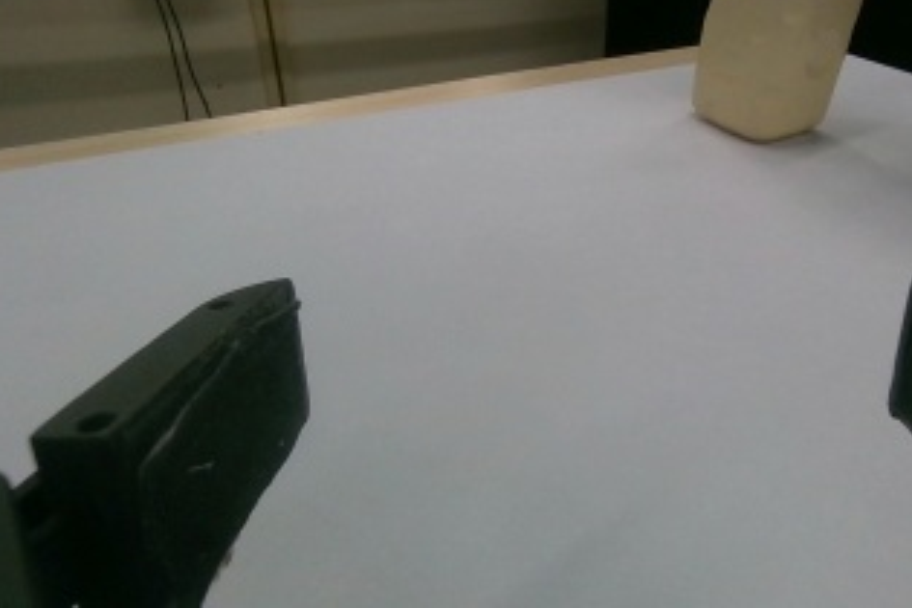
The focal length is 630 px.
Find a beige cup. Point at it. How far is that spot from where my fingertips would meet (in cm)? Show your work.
Where the fingertips would meet: pixel (590, 302), depth ≈ 11.4 cm
Beige cup: pixel (786, 7), depth ≈ 39.8 cm
Ahead = object depth − fingertip depth = 39.8 − 11.4 = 28.4 cm
Right of the fingertips ≈ 14.9 cm
Down from the fingertips ≈ -16.9 cm
Distance = √(ahead² + right² + down²) = √(28.4² + 14.9² + (-16.9)²) = 36.3 cm
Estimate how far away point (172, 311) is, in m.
0.263
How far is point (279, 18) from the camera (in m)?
1.412
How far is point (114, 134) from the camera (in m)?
0.453
